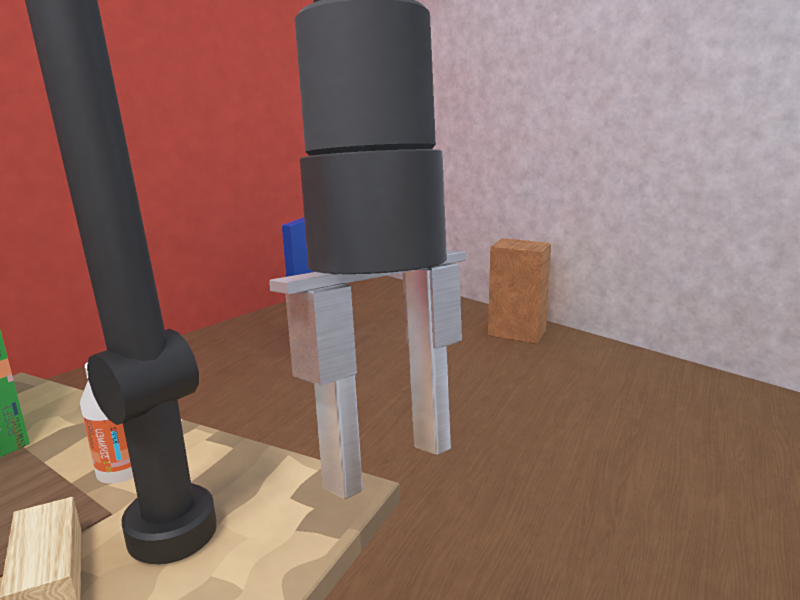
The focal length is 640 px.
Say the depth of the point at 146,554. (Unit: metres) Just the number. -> 0.59
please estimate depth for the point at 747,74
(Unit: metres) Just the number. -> 2.46
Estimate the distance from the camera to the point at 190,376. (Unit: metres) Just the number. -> 0.57
